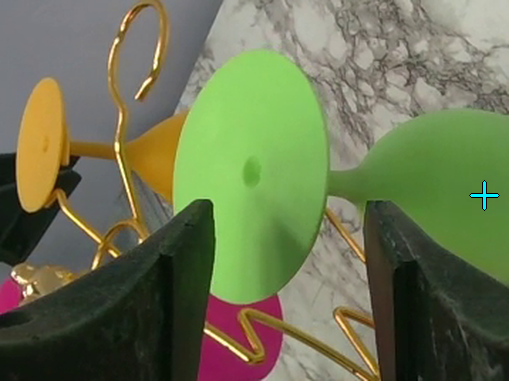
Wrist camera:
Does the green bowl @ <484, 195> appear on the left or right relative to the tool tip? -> right
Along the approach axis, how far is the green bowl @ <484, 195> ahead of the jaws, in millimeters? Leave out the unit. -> 37
